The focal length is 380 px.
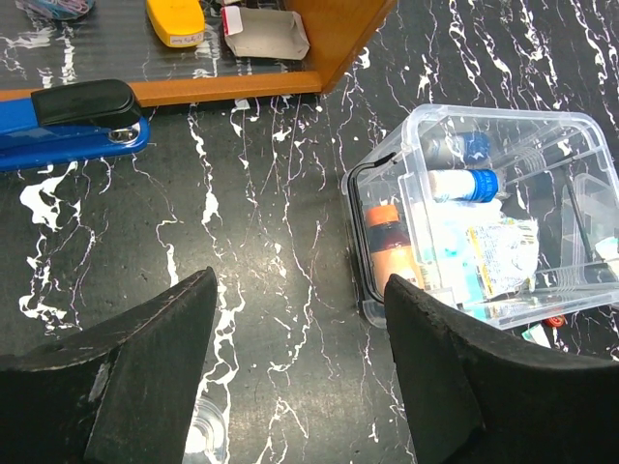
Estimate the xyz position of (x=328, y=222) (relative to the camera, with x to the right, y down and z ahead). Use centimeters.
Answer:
(2.5, -1.1, 36.1)

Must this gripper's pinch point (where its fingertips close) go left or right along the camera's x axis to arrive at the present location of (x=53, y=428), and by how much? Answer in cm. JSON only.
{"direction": "left", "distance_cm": 3.7}

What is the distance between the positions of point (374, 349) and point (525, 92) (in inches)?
16.15

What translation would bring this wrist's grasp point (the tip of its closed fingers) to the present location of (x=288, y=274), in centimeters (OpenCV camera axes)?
(-1.0, 1.6, 18.8)

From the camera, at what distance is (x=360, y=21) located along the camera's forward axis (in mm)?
296

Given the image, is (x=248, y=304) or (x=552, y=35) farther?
(x=552, y=35)

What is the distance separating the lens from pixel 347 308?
1.143 ft

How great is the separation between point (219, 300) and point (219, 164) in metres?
0.119

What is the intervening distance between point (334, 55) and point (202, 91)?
12.1cm

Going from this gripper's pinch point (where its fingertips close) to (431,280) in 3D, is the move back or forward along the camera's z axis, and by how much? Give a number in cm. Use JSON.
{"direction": "forward", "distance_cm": 9.4}

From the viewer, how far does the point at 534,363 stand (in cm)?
6.2

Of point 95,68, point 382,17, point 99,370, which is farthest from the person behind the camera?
point 95,68

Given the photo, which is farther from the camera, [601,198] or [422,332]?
[601,198]

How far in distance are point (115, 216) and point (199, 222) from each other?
0.065m

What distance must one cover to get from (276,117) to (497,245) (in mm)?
249

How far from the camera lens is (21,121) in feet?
0.811

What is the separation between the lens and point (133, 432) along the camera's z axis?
0.081 m

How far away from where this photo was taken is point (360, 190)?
1.130 ft

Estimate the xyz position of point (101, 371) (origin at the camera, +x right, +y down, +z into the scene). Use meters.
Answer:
(-0.036, 0.025, 0.068)

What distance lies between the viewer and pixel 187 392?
0.380 feet

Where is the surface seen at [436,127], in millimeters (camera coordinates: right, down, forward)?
(104, -83, 293)

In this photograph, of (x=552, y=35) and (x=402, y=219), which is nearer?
(x=402, y=219)

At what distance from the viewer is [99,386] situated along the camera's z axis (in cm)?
6.7

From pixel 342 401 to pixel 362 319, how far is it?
0.073 meters

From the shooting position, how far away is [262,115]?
1.191 feet

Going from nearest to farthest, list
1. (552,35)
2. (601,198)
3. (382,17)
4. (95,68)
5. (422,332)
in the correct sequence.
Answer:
(422,332) < (382,17) < (95,68) < (601,198) < (552,35)

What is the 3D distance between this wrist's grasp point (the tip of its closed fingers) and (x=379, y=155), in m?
0.182
